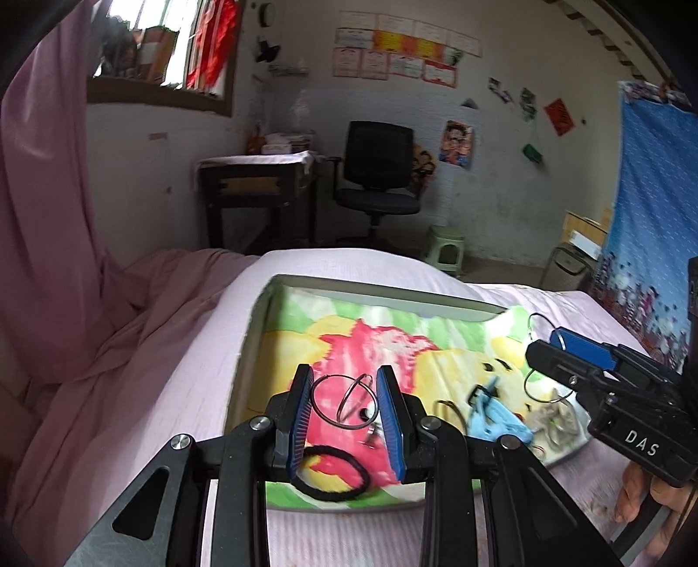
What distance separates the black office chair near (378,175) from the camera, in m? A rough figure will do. 1.64 m.
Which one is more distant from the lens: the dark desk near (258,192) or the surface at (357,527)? the dark desk near (258,192)
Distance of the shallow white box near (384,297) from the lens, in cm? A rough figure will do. The camera is 34 cm from the shallow white box near (384,297).
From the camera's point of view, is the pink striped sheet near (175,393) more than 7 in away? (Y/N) Y
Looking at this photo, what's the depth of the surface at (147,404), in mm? Depth: 298 mm.
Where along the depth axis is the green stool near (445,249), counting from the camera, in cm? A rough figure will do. Estimated at 174 cm.
